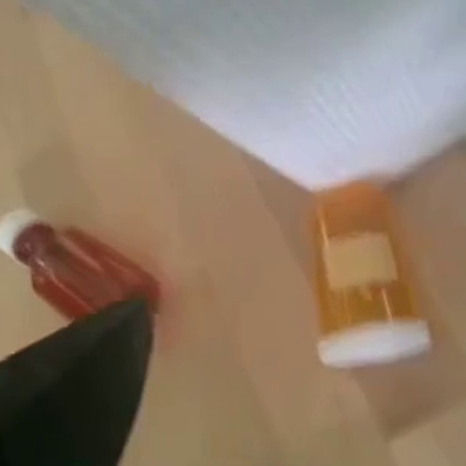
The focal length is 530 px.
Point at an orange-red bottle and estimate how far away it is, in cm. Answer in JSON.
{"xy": [86, 276], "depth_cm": 27.2}
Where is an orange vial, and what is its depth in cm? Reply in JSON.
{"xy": [375, 332], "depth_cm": 20.1}
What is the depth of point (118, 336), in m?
0.084
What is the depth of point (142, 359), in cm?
9.6
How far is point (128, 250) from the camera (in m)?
0.296
